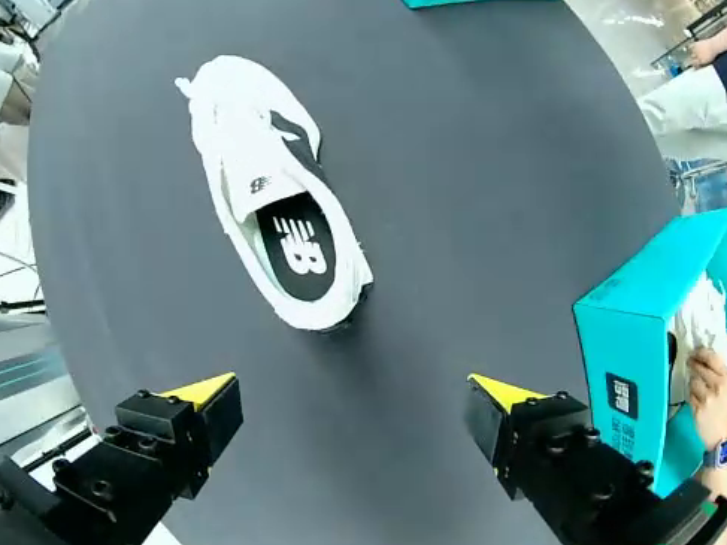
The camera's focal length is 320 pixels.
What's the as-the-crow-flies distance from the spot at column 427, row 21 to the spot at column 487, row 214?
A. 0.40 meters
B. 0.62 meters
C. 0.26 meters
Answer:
C
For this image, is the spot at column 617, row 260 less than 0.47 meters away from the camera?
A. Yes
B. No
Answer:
A
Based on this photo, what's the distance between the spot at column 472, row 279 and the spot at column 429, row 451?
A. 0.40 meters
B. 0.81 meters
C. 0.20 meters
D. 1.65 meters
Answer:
C
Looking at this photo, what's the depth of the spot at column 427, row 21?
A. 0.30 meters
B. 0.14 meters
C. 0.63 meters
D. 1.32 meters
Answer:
A
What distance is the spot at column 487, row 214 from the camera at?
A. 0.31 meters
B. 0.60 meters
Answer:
A
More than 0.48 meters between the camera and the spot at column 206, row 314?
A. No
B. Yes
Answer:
A
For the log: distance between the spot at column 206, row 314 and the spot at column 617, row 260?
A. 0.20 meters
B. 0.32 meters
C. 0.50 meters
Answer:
C
